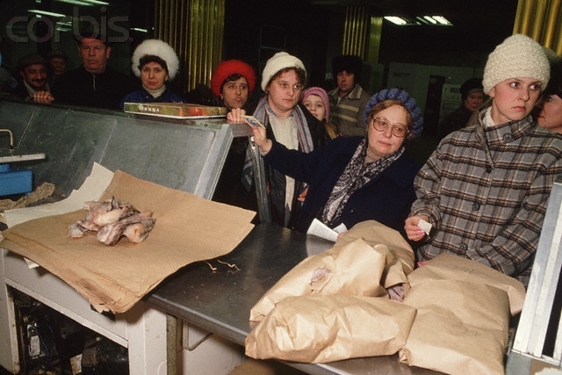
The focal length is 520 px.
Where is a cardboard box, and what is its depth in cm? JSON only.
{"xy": [176, 110], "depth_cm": 200.0}
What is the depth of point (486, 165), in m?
1.838
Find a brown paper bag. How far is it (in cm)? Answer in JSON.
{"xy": [330, 329], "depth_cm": 122.4}
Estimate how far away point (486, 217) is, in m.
1.818
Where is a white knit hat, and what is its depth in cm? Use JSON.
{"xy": [516, 62], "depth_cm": 180.5}
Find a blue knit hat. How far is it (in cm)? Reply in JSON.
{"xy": [404, 101], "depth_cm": 206.8}
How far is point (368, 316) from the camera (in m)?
1.247
